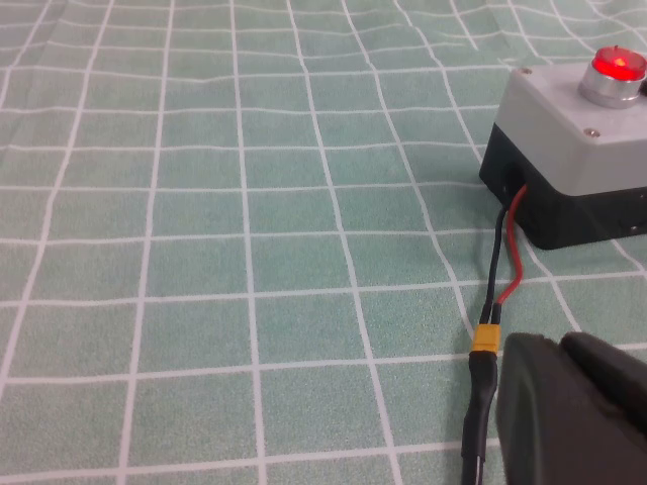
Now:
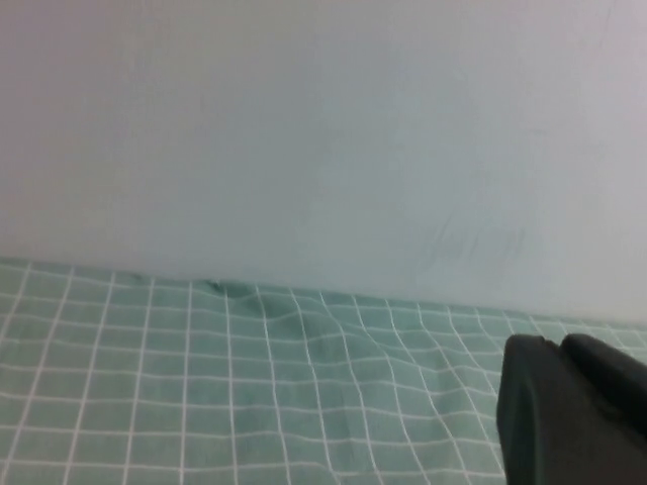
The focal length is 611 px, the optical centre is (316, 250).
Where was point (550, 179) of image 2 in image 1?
out of view
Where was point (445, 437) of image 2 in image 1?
[621, 29]
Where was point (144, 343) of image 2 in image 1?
out of view
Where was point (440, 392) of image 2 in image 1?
[604, 2]
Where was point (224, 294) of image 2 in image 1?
out of view
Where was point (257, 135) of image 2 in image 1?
out of view
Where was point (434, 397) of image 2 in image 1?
[597, 5]
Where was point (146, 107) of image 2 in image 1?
out of view
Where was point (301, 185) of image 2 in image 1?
out of view
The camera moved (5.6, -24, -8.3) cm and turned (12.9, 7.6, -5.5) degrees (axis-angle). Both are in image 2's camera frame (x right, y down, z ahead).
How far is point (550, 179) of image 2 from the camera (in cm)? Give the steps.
In image 1: out of view, so can't triangulate
Depth ≈ 79.9 cm
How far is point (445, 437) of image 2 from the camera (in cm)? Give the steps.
In image 1: (621, 29)
Lens distortion: small
Corrected for the turn = (621, 29) rotated by (-12.9, -7.6, 5.5) degrees = (525, 206)
Disparity in y = 206 − 437 = -231 px
Pixels from centre = 206 − 250 = -44 px
Depth = (focal length × move down − pixels from centre × move ahead) / disparity = (611 × (-24) − (-44) × (-8.3)) / (-231) = (-14664 − 365.2) / (-231) = -15029.2 / (-231) = 65.1 cm
